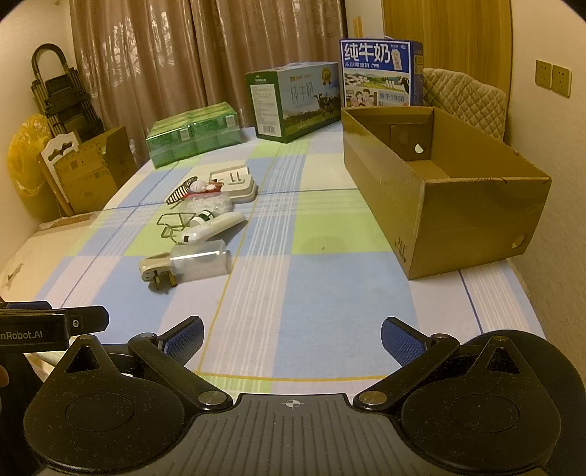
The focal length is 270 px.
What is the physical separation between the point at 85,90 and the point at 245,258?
2.232 m

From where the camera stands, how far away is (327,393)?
223 mm

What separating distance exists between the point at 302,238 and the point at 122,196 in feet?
1.703

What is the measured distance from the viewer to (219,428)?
4.7cm

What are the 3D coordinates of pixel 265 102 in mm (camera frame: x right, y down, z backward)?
(-71, -401, -650)

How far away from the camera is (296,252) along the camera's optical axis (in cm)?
37.2

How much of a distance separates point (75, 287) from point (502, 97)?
126.1cm

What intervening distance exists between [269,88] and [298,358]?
63.4 centimetres

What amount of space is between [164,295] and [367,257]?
0.273 metres

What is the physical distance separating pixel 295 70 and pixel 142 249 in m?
0.566

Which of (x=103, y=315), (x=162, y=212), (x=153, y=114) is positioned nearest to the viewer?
(x=103, y=315)

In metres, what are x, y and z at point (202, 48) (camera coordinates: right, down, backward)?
(-0.519, -1.195, -1.208)

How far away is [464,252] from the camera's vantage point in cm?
28.6

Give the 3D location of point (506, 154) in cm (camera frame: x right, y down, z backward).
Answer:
(32.4, -15.0, -30.1)

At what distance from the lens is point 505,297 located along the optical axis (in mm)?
261

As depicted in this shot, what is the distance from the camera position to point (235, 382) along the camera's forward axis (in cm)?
23.9

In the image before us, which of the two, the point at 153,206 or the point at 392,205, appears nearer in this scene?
the point at 392,205

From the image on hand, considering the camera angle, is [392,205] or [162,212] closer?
[392,205]

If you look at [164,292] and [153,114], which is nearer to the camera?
[164,292]

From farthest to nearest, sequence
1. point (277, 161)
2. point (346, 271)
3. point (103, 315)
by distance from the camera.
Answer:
point (277, 161), point (346, 271), point (103, 315)

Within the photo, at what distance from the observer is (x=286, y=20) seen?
1144mm

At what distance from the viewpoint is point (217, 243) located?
365mm

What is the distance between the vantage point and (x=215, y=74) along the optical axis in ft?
4.391
